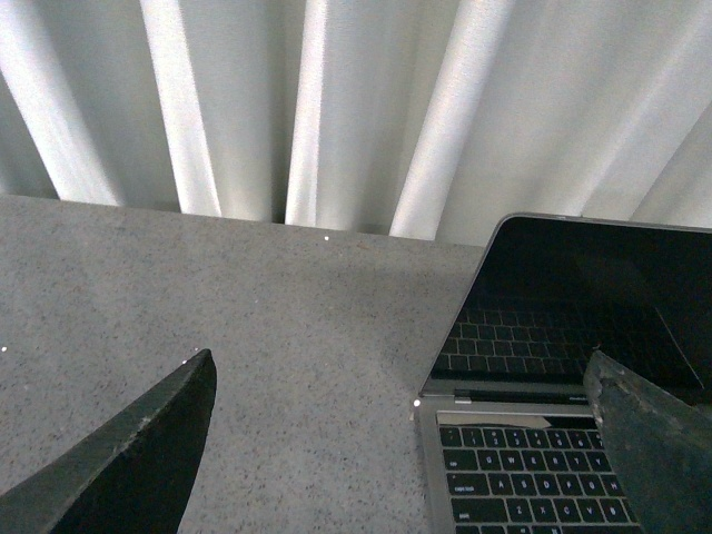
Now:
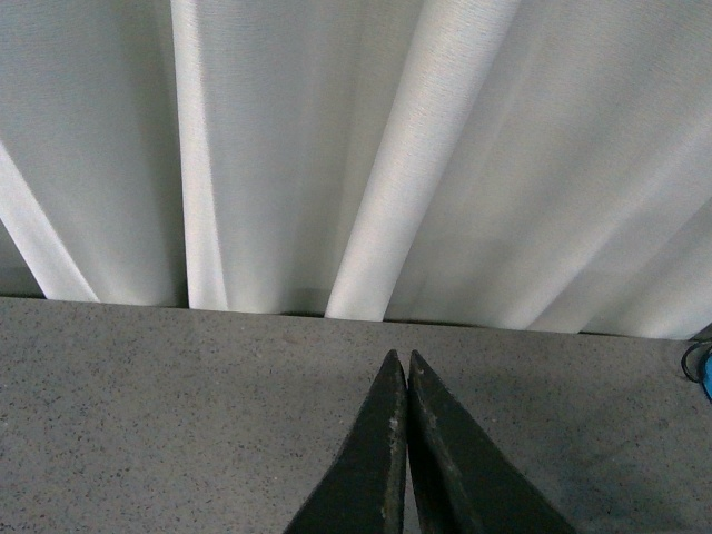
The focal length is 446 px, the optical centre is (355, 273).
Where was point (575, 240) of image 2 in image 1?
[590, 164]
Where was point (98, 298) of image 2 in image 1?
[221, 212]
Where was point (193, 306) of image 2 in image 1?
[288, 222]
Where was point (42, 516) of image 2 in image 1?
[198, 333]
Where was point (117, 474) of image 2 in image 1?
[245, 315]
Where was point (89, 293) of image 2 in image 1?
[216, 206]
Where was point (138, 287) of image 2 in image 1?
[251, 204]
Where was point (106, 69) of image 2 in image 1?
[257, 26]
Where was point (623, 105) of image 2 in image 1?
[619, 47]
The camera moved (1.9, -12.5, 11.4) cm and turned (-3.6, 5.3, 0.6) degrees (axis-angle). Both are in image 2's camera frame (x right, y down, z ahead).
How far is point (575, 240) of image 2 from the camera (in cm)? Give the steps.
Same point in image 1: (590, 164)
Lens distortion: small
With the camera's turn undone = (590, 164) rotated by (3.6, -5.3, -0.6) degrees = (542, 137)
Parallax in y = 137 - 240 = -103 px
Pixels from centre = 137 - 273 = -136 px
Depth = (focal length · move down - pixels from centre · move ahead) / parallax = (446 · (-12.5) - (-136) · 11.4) / (-103) = (-5575 - (-1550.4)) / (-103) = -4024.6 / (-103) = 39.1 cm
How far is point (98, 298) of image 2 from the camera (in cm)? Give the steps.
Same point in image 1: (221, 212)
Lens distortion: small
With the camera's turn undone = (221, 212) rotated by (3.6, -5.3, -0.6) degrees = (172, 182)
Parallax in y = 182 - 298 = -116 px
Pixels from centre = 182 - 273 = -91 px
Depth = (focal length · move down - pixels from centre · move ahead) / parallax = (446 · (-12.5) - (-91) · 11.4) / (-116) = (-5575 - (-1037.4)) / (-116) = -4537.6 / (-116) = 39.1 cm
